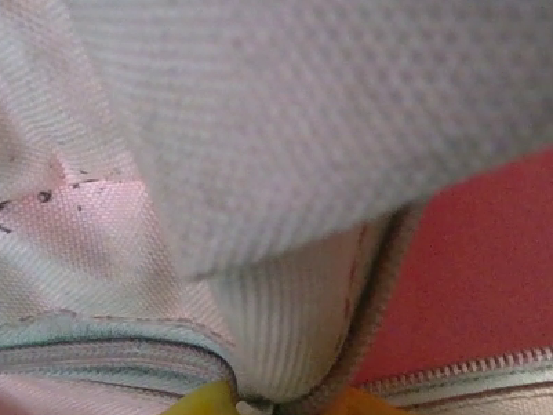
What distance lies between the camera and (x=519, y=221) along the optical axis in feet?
0.296

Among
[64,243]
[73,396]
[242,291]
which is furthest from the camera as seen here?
[73,396]

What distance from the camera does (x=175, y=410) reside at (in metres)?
0.078

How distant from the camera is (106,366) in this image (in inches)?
3.99

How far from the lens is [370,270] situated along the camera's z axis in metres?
0.074

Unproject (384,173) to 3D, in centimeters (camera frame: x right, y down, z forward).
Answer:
(0.9, -0.3, 4.7)

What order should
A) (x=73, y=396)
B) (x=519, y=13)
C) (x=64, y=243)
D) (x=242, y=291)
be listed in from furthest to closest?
1. (x=73, y=396)
2. (x=64, y=243)
3. (x=242, y=291)
4. (x=519, y=13)

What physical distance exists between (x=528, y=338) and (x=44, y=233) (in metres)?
0.085

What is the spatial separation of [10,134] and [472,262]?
0.078m

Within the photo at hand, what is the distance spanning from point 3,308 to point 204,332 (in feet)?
0.136

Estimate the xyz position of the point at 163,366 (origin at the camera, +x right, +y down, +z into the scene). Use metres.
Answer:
(-0.020, 0.029, 0.097)

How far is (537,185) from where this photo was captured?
0.088 m

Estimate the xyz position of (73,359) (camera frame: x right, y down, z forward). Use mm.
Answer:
(-38, 28, 100)

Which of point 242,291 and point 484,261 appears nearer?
point 242,291

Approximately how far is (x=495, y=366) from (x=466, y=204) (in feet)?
0.098

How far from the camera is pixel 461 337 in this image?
9.6 centimetres

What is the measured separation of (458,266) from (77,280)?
66mm

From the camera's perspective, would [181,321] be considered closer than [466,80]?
No

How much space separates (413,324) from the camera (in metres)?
0.097

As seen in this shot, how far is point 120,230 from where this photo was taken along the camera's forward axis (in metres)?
0.091

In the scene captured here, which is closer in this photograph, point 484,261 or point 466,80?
point 466,80

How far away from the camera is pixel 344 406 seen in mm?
81

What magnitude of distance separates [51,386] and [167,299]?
0.043m
